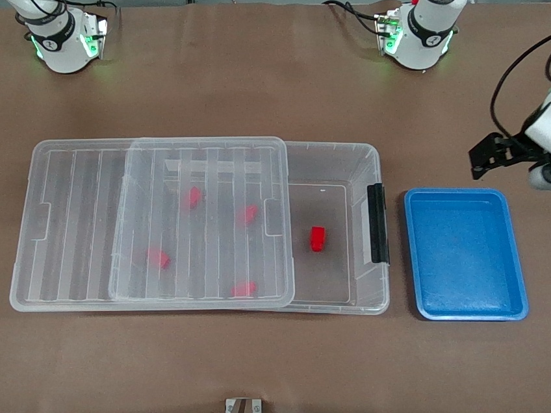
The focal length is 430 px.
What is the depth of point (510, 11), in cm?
136.5
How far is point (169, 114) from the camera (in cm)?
125.0
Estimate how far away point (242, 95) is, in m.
1.253
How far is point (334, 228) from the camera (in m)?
1.114
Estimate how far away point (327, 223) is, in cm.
111.7
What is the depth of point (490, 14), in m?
1.365
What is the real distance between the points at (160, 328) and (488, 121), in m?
1.066
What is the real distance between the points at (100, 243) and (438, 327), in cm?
80.4
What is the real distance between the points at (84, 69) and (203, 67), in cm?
36.4
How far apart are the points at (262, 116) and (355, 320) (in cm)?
61.0
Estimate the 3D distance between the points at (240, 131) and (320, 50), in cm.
37.6
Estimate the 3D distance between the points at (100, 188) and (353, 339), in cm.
68.5
